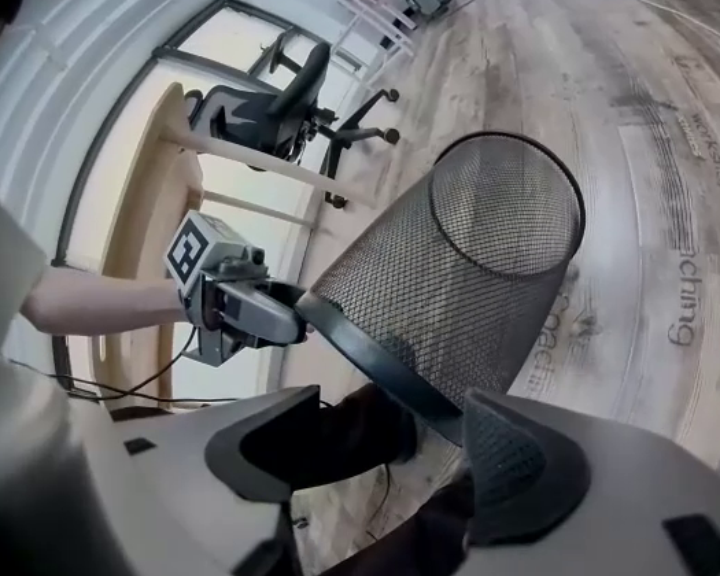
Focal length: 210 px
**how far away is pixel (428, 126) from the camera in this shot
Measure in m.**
0.586 m

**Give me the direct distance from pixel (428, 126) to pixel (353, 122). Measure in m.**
0.492 m

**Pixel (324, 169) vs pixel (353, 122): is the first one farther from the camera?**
Yep

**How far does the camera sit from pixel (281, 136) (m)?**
0.701 m

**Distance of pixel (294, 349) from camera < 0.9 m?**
Nope

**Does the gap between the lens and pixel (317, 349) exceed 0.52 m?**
Yep

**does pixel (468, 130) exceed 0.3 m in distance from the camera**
Yep

